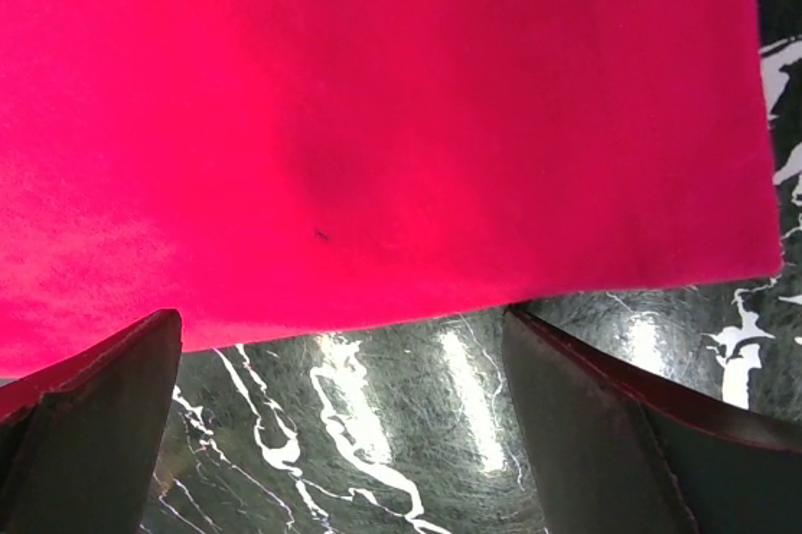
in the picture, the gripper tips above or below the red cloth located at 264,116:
below
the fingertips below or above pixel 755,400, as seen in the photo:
above
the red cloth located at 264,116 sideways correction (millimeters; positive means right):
-18
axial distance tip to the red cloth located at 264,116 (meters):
0.03
